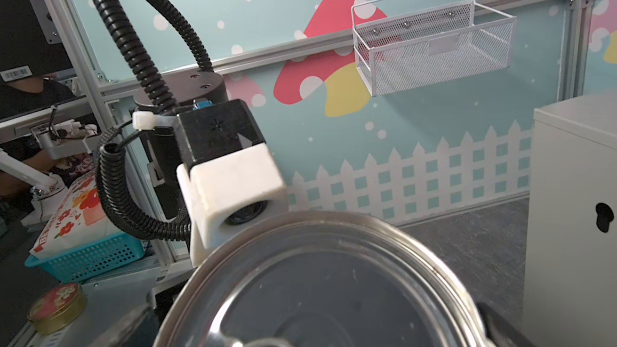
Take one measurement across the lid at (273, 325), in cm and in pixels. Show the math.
True size ≈ 7.9 cm
Edge pixels: (162, 326), (481, 325)
Apparent size = √((481 - 162)² + (326 - 325)²) = 319 px
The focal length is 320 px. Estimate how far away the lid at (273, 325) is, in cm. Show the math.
Distance = focal length × true size / apparent size = 320 × 7.9 / 319 = 7.9 cm
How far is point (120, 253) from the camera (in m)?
0.774
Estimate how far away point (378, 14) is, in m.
0.656
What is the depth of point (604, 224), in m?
0.253
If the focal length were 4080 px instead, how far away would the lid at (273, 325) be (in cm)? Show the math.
Distance = focal length × true size / apparent size = 4080 × 7.9 / 319 = 101.0 cm
